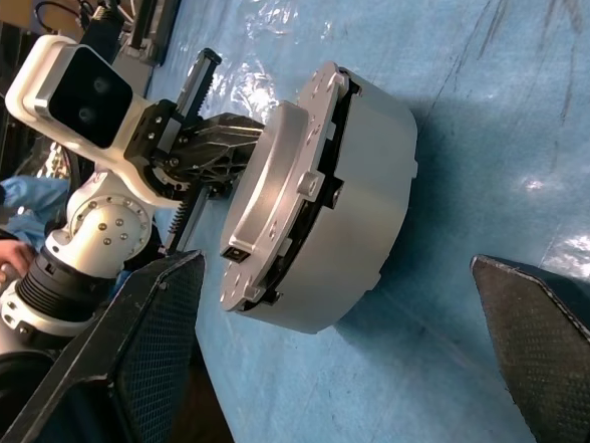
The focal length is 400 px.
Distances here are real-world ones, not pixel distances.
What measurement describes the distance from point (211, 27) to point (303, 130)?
39.1 centimetres

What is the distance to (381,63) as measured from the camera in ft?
0.548

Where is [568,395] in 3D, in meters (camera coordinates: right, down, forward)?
(0.046, 0.029, 0.066)

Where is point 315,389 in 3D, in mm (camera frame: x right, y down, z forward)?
(9, 70, 166)

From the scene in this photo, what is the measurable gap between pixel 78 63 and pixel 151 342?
0.577ft

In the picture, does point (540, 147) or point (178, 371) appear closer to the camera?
point (178, 371)

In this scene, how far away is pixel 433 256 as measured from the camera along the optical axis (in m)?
0.123

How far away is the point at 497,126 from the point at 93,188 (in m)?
0.263

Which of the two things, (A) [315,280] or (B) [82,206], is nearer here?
(A) [315,280]

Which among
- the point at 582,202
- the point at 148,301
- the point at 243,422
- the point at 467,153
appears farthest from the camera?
the point at 243,422

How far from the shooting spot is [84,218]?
284 millimetres

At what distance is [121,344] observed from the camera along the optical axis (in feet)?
0.202

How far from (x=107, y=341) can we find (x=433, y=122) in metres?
0.119

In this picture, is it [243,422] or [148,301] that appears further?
[243,422]

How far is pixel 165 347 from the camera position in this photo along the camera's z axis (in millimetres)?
74

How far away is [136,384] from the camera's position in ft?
0.206

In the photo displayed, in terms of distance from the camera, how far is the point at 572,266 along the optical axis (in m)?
0.092

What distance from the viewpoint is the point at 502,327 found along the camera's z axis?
86mm

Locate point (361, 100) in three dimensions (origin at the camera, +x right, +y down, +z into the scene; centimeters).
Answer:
(1.8, -3.2, 10.6)

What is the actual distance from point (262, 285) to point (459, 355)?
0.058 metres

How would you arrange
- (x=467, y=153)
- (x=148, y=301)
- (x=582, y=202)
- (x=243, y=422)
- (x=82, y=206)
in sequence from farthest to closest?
(x=82, y=206) > (x=243, y=422) > (x=467, y=153) > (x=582, y=202) > (x=148, y=301)

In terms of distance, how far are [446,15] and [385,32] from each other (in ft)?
0.105

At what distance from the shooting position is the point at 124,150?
0.222 m
